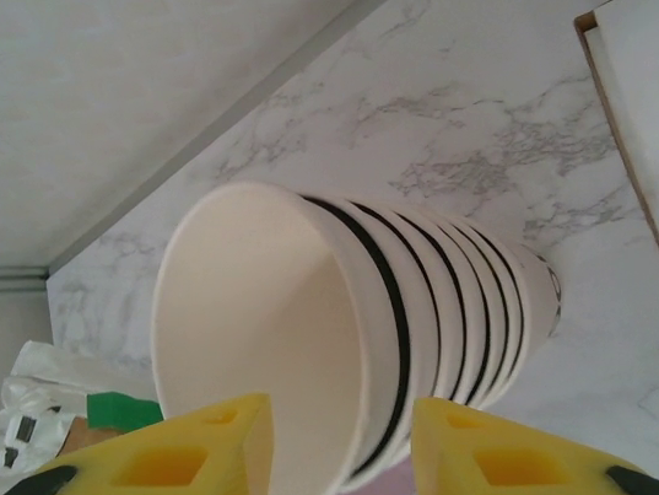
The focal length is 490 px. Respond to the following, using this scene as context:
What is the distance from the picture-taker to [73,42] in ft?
1.129

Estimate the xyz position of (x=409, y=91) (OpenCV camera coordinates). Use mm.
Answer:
(57, -111, 339)

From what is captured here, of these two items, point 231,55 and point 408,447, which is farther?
point 231,55

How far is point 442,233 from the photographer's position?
0.161m

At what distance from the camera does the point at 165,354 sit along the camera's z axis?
158 millimetres

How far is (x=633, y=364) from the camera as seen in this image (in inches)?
9.85

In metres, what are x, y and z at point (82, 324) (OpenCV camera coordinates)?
(-0.324, 0.101, 0.645)

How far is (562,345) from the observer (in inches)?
10.71

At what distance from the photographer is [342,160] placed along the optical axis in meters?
0.374

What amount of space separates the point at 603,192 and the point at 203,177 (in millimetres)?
360

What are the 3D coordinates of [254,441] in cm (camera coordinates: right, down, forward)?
(-1.2, 3.1, 7.9)

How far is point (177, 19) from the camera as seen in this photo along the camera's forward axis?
0.352m

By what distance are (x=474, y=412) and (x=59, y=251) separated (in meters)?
0.740

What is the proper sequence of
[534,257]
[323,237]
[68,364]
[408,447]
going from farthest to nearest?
[534,257] → [68,364] → [408,447] → [323,237]

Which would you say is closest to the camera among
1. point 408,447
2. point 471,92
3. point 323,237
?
point 323,237

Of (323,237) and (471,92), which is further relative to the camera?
(471,92)

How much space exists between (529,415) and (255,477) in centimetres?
24.9

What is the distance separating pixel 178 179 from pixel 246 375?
0.386 m

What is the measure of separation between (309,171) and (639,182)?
0.246 m

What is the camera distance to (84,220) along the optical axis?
0.631m

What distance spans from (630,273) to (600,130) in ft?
0.260

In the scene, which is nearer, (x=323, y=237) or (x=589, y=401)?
(x=323, y=237)

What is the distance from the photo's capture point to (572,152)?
0.886 feet
